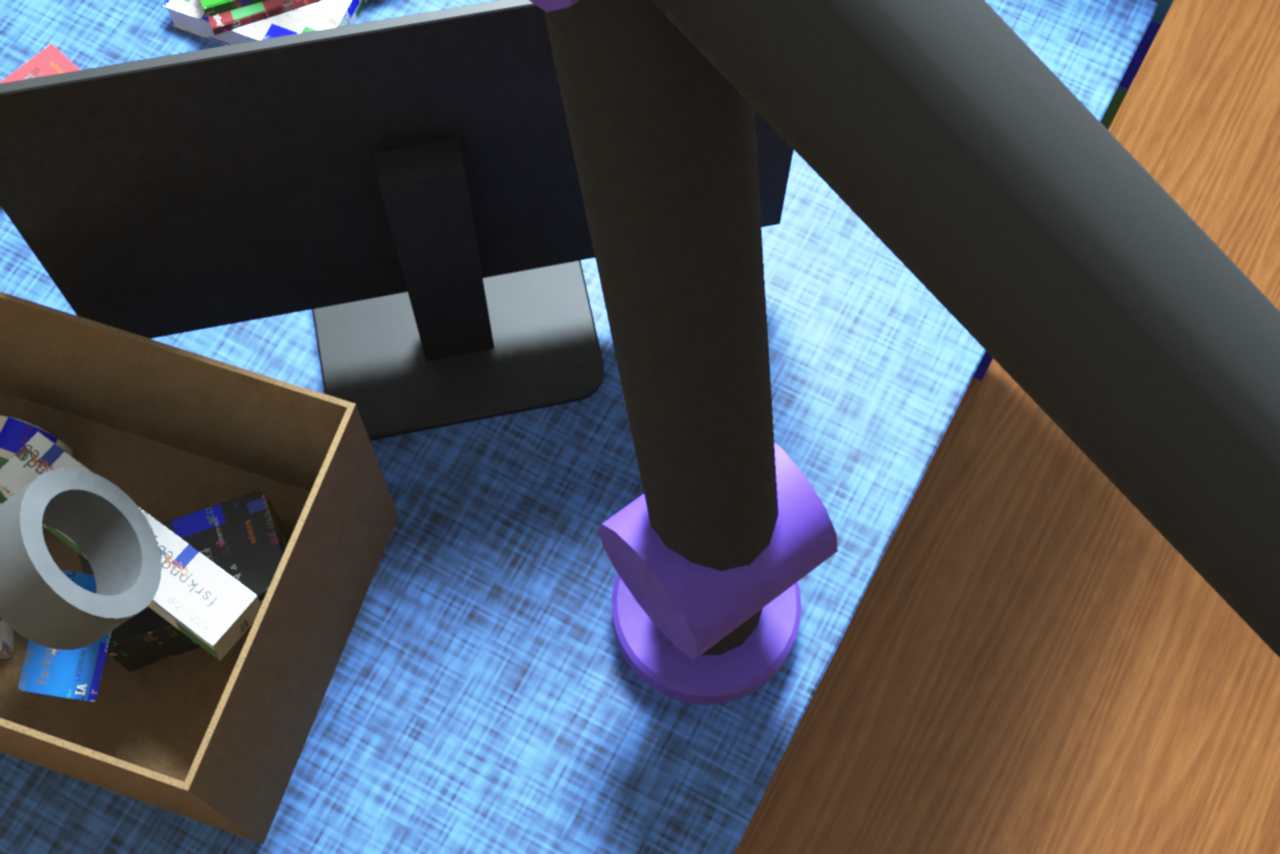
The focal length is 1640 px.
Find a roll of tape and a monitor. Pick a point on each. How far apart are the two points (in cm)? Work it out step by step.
Roll of tape: at (100, 539), depth ≈ 109.8 cm
Monitor: at (336, 205), depth ≈ 110.7 cm
Difference across the image ≈ 27.4 cm
Depth difference = 110.7 − 109.8 = 0.9 cm
Total distance = √(difference across the image² + depth difference²) = √(27.4² + 0.9²) = 27.4 cm
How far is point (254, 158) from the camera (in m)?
1.03
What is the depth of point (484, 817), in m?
1.17
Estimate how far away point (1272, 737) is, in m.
2.02
